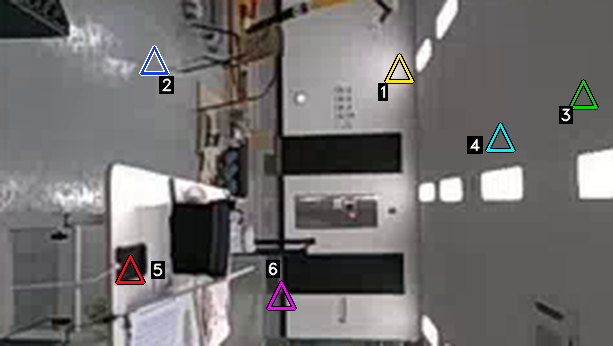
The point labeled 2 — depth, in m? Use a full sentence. From the lens, the point labeled 2 is about 3.59 metres away.
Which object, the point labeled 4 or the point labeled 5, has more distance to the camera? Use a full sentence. Of the point labeled 4 and the point labeled 5, the more remote from the camera is the point labeled 4.
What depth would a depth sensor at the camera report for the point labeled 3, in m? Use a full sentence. The point labeled 3 sits 3.60 metres from the camera.
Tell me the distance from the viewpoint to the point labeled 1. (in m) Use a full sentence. The estimated depth of the point labeled 1 from the camera is 8.43 metres.
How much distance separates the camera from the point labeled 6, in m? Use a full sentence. The estimated depth of the point labeled 6 from the camera is 8.43 metres.
